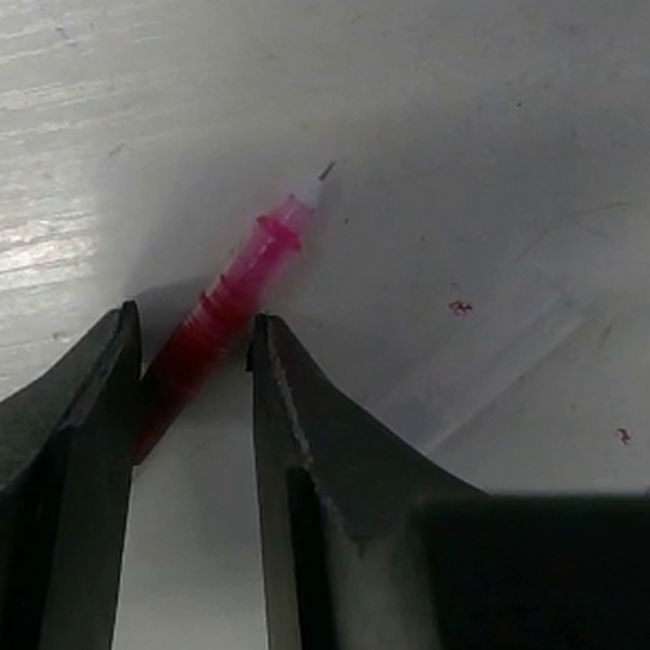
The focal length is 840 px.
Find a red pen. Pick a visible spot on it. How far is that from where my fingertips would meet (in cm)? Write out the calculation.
Where the fingertips would meet: at (197, 330), depth ≈ 14.9 cm
Red pen: at (217, 322), depth ≈ 15.0 cm
Forward = object depth - fingertip depth = 15.0 - 14.9 = 0.1 cm
Right of the fingertips ≈ 0.4 cm
Down from the fingertips ≈ -0.1 cm
Distance = √(forward² + right² + down²) = √(0.1² + 0.4² + (-0.1)²) = 0.4 cm
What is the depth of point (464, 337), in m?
0.15
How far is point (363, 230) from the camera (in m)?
0.15
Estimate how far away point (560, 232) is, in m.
0.15
